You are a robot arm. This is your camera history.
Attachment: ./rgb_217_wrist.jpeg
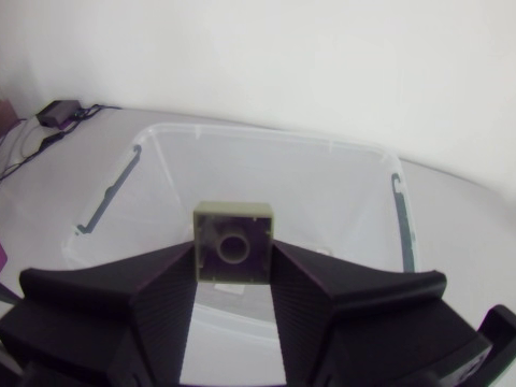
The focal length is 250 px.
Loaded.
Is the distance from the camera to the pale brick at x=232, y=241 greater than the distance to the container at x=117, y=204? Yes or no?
No
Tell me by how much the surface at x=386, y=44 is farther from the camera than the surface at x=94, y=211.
by 0.132 m
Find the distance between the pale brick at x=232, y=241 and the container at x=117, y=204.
roughly 0.186 m
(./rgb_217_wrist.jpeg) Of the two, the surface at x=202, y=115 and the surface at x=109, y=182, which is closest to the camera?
Going with the surface at x=109, y=182.
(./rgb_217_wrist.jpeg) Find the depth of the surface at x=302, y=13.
Roughly 0.339 m.
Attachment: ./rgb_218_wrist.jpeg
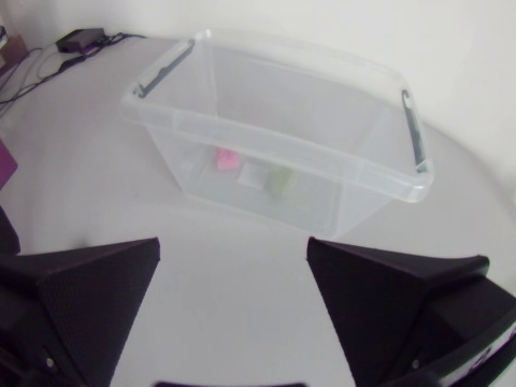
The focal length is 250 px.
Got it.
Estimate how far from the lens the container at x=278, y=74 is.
Depth: 0.300 m.
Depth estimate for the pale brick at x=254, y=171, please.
Roughly 0.369 m.
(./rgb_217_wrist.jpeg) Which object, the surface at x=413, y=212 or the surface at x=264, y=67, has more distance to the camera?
The surface at x=264, y=67.
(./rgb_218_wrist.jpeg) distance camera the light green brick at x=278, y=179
0.364 m or so.
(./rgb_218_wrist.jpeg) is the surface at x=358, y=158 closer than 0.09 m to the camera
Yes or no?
No
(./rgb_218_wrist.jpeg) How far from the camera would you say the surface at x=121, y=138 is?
I'd say 0.391 m.
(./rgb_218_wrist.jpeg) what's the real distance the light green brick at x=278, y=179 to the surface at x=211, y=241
~0.133 m
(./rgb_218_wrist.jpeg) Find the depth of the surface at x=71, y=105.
0.441 m or so.
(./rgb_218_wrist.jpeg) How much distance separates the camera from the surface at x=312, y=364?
The depth is 0.234 m.
